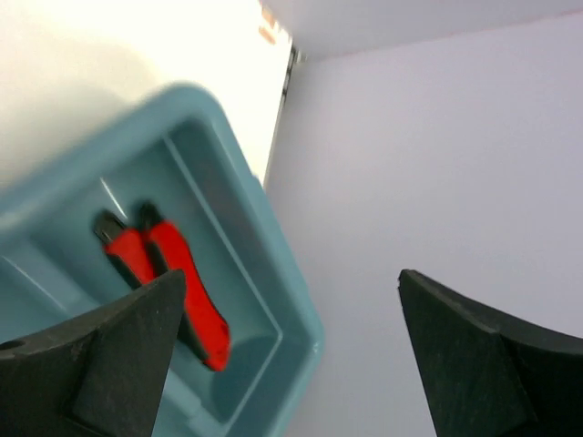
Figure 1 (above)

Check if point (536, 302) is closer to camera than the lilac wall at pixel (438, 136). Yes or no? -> yes
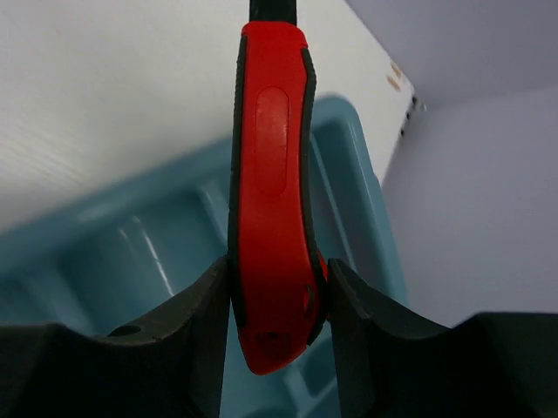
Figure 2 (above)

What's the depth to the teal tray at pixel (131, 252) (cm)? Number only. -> 26.2
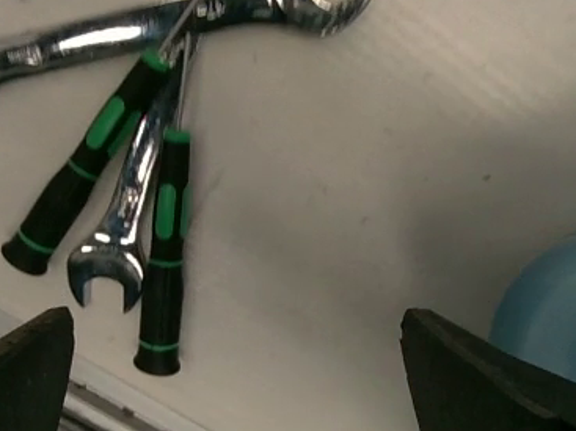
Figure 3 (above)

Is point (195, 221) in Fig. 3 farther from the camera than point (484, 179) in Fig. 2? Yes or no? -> no
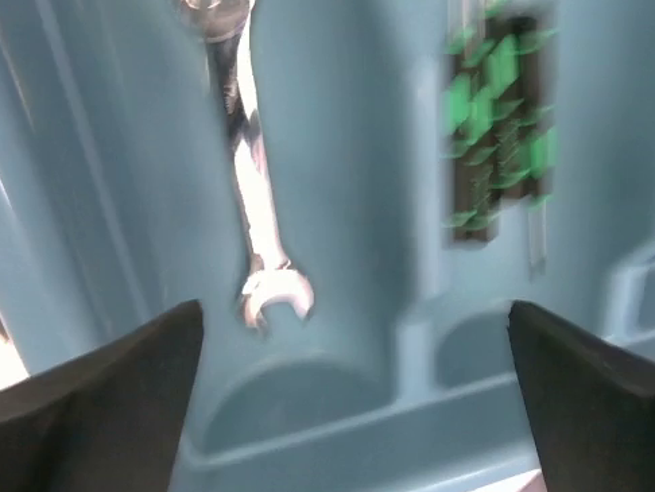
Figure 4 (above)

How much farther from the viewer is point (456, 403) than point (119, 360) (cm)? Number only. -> 16.5
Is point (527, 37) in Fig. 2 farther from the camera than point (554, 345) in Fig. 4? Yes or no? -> yes
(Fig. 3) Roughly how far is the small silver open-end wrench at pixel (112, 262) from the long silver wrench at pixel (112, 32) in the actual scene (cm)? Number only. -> 8.8
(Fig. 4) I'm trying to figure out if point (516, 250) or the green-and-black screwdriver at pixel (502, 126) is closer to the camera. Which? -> green-and-black screwdriver at pixel (502, 126)
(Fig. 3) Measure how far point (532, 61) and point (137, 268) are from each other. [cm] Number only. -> 16.9
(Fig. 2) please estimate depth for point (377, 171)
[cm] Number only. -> 46.0
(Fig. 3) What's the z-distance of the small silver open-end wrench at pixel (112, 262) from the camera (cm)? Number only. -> 24.2
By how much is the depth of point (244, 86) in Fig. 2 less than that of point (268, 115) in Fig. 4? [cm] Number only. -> 10.9
